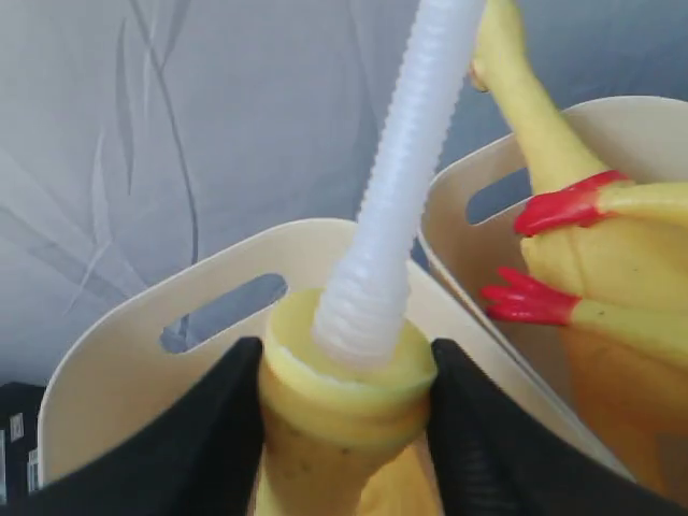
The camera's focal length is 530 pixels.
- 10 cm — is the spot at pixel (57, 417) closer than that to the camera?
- no
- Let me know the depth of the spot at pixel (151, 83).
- 36.0 cm from the camera.
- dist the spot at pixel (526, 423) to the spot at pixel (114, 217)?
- ~39.2 cm
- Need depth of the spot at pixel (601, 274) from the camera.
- That's 23.8 cm.
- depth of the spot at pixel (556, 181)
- The depth is 27.3 cm.
